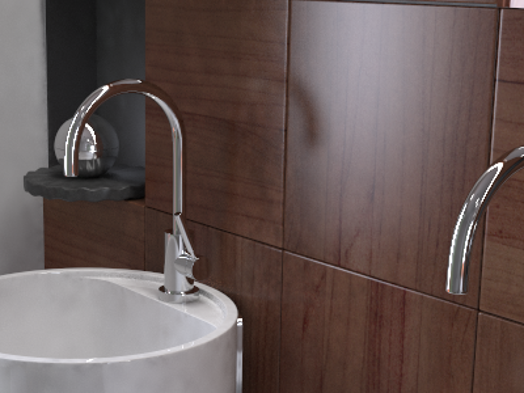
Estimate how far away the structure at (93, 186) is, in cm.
187.5
